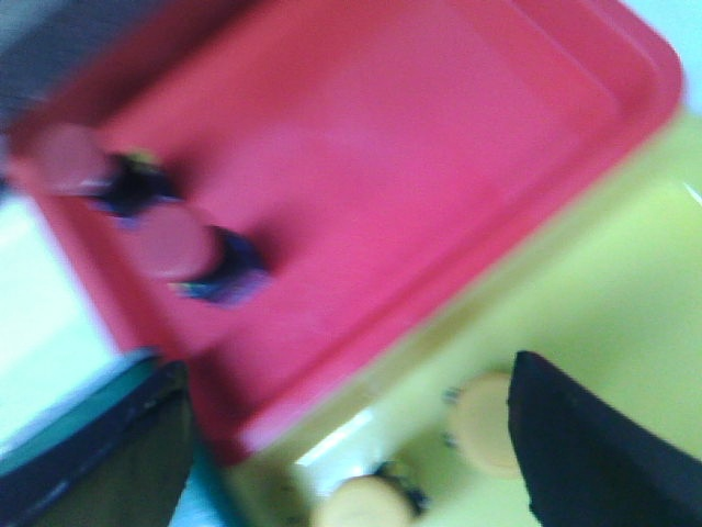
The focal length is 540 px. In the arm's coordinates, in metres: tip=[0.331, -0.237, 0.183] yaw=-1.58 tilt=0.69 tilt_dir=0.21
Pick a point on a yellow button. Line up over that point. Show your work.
Yellow button: pixel (366, 502)
Spot straight below the gripper: (420, 413)
Offset right in the picture: about -0.018 m
Offset up in the picture: about -0.033 m
Picture right, in the arm's axes = (cos(yaw), sin(yaw)) = (cos(-1.58), sin(-1.58)) = (-0.009, -1.000)
Picture up, in the arm's axes = (-sin(yaw), cos(yaw)) = (1.000, -0.009)
Move = offset right * picture right + offset up * picture up = -0.018 * (-0.009, -1.000) + (-0.033) * (1.000, -0.009) = (-0.033, 0.018) m
Target = tip + move = (0.331, -0.237) + (-0.033, 0.018) = (0.298, -0.219) m
Distance to move = sqrt((-0.033)^2 + 0.018^2) = 0.038 m
Lined up before moving (within 0.02 m)? 0.038 >= 0.02, so no
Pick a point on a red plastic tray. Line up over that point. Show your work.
Red plastic tray: pixel (386, 143)
Spot straight below the gripper: (420, 413)
Offset right in the picture: about -0.009 m
Offset up in the picture: about 0.152 m
Picture right, in the arm's axes = (cos(yaw), sin(yaw)) = (cos(-1.58), sin(-1.58)) = (-0.009, -1.000)
Picture up, in the arm's axes = (-sin(yaw), cos(yaw)) = (1.000, -0.009)
Move = offset right * picture right + offset up * picture up = -0.009 * (-0.009, -1.000) + 0.152 * (1.000, -0.009) = (0.152, 0.008) m
Target = tip + move = (0.331, -0.237) + (0.152, 0.008) = (0.483, -0.229) m
Distance to move = sqrt(0.152^2 + 0.008^2) = 0.152 m
Lined up before moving (within 0.02 m)? 0.152 >= 0.02, so no
